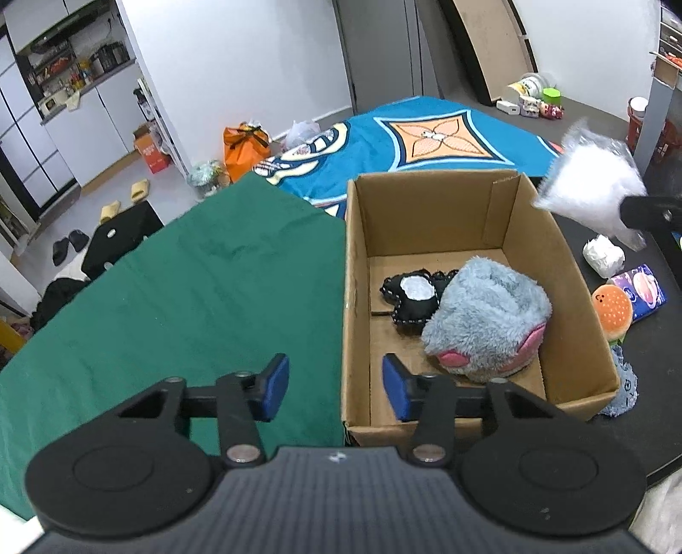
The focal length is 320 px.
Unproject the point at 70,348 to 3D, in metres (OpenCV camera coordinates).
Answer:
(-0.395, 0.095, 0.340)

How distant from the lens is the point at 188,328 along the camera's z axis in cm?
32.5

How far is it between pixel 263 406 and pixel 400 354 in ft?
0.571

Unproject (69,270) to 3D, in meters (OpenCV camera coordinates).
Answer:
(-1.395, -0.074, 1.220)

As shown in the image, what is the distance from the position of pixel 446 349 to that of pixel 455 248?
139mm

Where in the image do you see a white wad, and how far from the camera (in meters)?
[602, 256], 0.239 meters

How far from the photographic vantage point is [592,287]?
25.0cm

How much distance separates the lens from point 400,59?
1.099 meters

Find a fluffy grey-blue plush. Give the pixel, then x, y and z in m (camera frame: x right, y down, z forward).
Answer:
[486,315], at (0.094, 0.020, 0.183)

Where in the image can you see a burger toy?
(612,308)

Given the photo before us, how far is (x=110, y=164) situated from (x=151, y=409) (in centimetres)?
266.2

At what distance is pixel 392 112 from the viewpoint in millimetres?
549

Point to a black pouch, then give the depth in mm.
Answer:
(411, 295), 253 mm

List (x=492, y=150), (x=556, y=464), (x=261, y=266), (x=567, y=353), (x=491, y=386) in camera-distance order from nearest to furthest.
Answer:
1. (x=556, y=464)
2. (x=491, y=386)
3. (x=567, y=353)
4. (x=261, y=266)
5. (x=492, y=150)

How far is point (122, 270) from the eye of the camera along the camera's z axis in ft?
1.361

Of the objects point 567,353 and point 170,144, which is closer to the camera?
point 567,353

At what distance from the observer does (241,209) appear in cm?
44.2

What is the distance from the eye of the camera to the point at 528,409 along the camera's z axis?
0.075 m

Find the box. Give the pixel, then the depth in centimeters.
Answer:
(356, 298), 19.1 centimeters

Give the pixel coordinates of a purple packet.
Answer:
(639, 289)

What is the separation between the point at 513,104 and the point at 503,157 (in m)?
0.318

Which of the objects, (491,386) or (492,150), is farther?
(492,150)

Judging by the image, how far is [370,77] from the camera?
1320 millimetres
